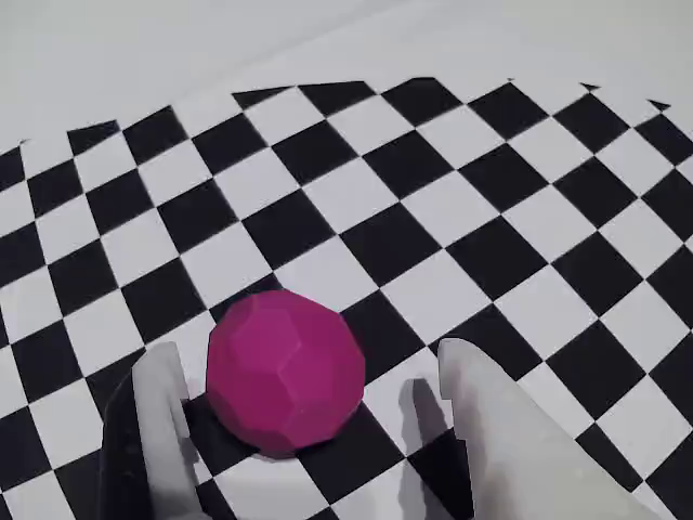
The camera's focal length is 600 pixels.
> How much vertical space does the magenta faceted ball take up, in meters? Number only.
0.031
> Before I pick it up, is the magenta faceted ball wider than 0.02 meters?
Yes
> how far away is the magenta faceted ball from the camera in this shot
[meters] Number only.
0.105
